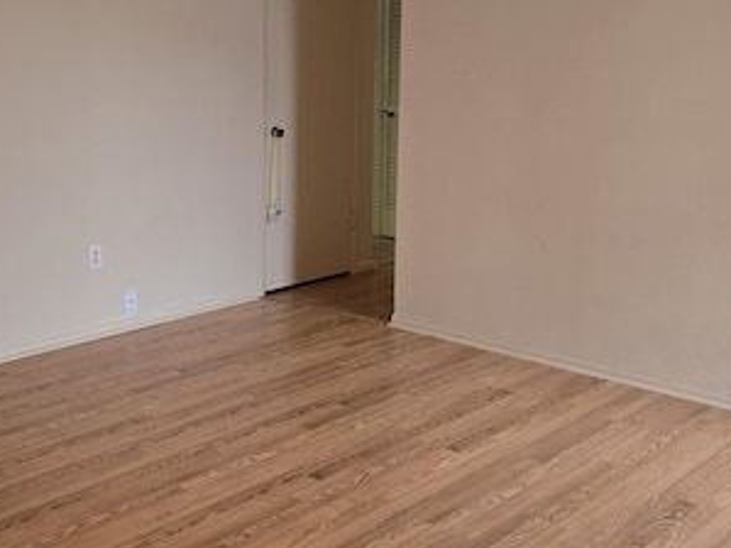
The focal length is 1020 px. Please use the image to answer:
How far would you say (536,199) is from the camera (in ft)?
15.0

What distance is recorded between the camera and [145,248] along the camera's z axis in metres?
5.05

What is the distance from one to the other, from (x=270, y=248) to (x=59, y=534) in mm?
2951

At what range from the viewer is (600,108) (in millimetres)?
4312

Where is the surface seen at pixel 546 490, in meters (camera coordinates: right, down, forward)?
(0.57, 0.68, 3.35)

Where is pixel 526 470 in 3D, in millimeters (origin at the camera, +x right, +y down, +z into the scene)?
(535, 647, 3495)

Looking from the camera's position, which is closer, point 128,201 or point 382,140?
point 128,201

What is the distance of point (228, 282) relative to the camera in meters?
5.55

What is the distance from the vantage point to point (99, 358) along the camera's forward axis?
4590 millimetres

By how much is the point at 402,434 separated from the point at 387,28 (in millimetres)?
3861

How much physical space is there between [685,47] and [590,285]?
1.09 metres

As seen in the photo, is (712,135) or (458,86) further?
(458,86)

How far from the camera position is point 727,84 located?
13.0ft

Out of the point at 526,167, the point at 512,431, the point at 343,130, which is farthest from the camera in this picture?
the point at 343,130

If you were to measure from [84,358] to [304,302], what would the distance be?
4.74 ft

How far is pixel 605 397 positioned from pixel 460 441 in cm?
81

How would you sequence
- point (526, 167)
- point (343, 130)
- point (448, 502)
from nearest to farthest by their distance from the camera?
point (448, 502)
point (526, 167)
point (343, 130)

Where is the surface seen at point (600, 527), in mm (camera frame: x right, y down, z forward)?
(687, 734, 3103)

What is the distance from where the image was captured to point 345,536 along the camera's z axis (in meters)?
3.01

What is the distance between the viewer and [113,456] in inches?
139

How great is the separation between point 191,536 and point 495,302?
2.23 metres

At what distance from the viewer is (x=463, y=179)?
4.83 meters

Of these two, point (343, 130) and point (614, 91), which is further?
point (343, 130)
